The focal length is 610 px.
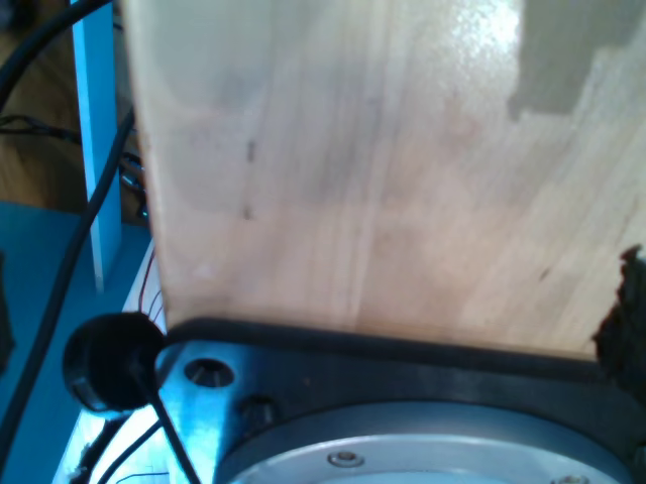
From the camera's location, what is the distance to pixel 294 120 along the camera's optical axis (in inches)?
4.05

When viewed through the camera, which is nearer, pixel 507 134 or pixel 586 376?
pixel 507 134

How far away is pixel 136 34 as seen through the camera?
0.095 m

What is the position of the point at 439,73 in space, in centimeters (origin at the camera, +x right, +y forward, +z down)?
(1.8, 9.6, -2.7)

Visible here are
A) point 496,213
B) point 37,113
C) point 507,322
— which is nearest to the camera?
point 496,213

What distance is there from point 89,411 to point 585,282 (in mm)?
119

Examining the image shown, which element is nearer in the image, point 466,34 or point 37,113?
point 466,34

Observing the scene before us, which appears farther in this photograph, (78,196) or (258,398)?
(78,196)

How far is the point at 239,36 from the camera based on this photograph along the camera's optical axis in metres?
0.094

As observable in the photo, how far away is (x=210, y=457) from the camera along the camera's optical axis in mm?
166

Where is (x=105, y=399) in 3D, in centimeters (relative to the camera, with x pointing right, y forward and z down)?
(-5.2, 14.9, 3.7)

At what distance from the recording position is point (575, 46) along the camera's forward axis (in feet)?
0.302

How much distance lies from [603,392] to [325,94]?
96 millimetres

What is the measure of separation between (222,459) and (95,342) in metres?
0.043

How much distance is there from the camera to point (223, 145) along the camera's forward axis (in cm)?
10.7

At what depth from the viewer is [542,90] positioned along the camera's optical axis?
0.097 m

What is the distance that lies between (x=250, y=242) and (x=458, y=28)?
56 millimetres

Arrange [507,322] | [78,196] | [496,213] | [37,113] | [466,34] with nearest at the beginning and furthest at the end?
1. [466,34]
2. [496,213]
3. [507,322]
4. [37,113]
5. [78,196]

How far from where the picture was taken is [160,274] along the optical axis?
5.18 inches

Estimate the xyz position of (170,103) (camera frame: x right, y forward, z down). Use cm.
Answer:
(-2.5, 10.2, -2.4)

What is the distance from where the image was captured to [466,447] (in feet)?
0.454

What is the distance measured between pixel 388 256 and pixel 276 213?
24 millimetres

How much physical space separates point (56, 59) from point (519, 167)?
115.9 cm
